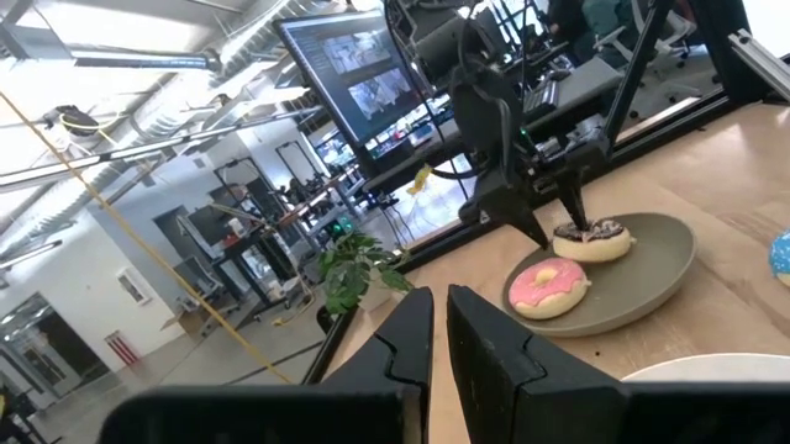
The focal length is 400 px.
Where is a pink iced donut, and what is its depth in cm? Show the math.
Location: (549, 285)
Endpoints: (513, 306), (583, 271)
Apparent span = sqrt((583 - 513)^2 + (306 - 271)^2) = 78 px
True span: about 8.0 cm
Distance = focal length * true span / apparent span = 400 * 8.0 / 78 = 41.0 cm
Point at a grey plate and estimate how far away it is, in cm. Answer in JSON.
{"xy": [635, 281], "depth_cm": 38.4}
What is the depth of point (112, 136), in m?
4.085
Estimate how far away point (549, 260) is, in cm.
45.5
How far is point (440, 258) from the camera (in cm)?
74.3
